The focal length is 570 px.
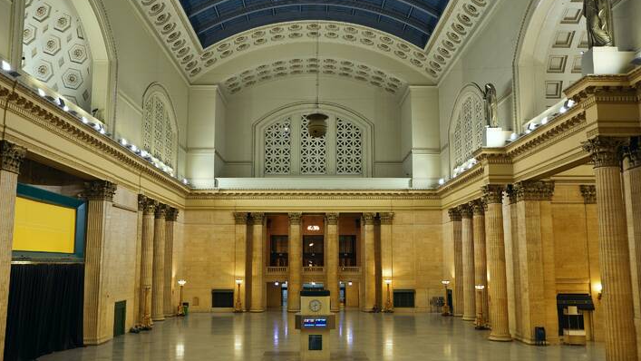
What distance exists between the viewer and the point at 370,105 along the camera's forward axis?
1481 inches

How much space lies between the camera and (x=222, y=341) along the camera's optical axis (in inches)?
825

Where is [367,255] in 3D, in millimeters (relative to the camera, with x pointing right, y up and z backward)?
(2810, -4461, -34302)

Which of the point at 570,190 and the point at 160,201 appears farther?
the point at 160,201

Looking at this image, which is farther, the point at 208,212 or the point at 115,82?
the point at 208,212

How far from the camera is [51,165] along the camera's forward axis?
17.6m

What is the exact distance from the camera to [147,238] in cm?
2553

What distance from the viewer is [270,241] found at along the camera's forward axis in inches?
1582

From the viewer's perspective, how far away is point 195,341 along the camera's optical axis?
20.9 m

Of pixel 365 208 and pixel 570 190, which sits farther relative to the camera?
pixel 365 208

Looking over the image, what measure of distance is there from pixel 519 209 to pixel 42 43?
1806 centimetres

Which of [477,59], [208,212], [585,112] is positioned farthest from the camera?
[208,212]

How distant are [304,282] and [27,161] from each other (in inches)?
803

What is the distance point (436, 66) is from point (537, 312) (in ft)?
53.6

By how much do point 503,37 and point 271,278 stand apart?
20206 millimetres

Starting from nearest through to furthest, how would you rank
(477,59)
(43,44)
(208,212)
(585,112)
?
(585,112) → (43,44) → (477,59) → (208,212)

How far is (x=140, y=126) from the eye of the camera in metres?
24.6

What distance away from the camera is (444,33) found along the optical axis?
2820 centimetres

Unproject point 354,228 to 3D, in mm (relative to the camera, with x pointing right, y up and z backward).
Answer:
(2366, -3359, -40574)

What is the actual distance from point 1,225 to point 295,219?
70.9 ft

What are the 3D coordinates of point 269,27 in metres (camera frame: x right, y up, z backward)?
(-2.78, 8.35, -31.34)

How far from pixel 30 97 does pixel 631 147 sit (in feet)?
49.7

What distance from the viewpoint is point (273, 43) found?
3344cm
